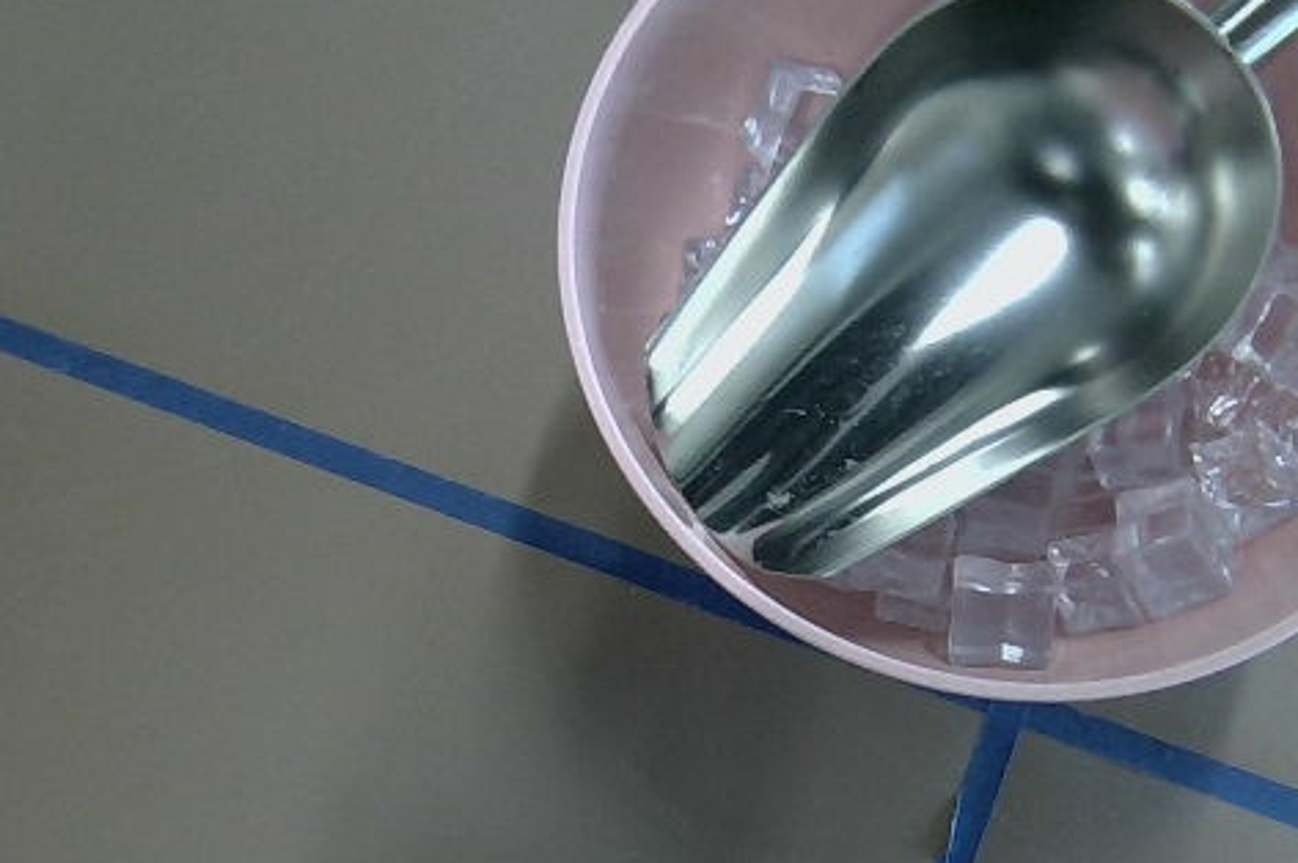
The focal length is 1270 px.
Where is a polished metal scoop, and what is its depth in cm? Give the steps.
Location: (1027, 218)
Edge pixels: (856, 81), (1176, 369)
Apparent size = sqrt((1176 - 856)^2 + (369 - 81)^2) = 431 px
True size ≈ 9.6 cm
Depth = focal length * true size / apparent size = 1270 * 9.6 / 431 = 28.3 cm
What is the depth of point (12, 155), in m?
0.384
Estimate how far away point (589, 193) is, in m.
0.286
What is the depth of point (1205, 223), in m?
0.277
